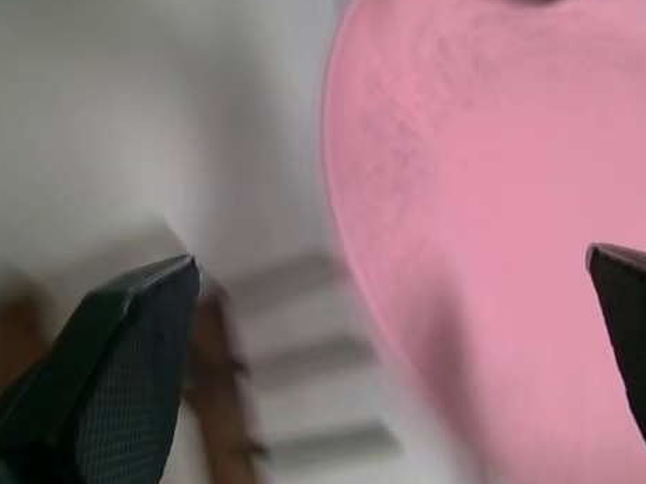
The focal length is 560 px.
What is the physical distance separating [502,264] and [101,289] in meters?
0.115

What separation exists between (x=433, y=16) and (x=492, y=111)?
0.121ft

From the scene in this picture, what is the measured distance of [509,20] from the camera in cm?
18.8

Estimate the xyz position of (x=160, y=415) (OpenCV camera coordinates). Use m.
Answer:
(-0.024, 0.026, 0.082)

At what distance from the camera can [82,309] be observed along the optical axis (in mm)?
74

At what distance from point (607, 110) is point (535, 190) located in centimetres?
4.8

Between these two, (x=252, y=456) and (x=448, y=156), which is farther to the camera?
(x=252, y=456)

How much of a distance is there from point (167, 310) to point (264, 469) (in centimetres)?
22.1

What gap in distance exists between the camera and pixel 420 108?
170 mm

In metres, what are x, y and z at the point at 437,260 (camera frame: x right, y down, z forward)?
(0.031, 0.005, 0.152)

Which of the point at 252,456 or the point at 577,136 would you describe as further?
the point at 252,456

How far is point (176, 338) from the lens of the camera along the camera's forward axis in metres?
0.090

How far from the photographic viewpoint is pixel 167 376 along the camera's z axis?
0.085m

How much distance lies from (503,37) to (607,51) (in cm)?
4.2

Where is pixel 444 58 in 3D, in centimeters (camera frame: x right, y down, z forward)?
(3.9, -6.0, 17.7)

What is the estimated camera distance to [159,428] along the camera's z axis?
8.2 cm

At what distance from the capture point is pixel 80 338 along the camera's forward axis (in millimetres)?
69

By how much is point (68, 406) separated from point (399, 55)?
0.144m

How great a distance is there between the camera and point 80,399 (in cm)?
6.2

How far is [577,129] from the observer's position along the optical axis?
0.187 m
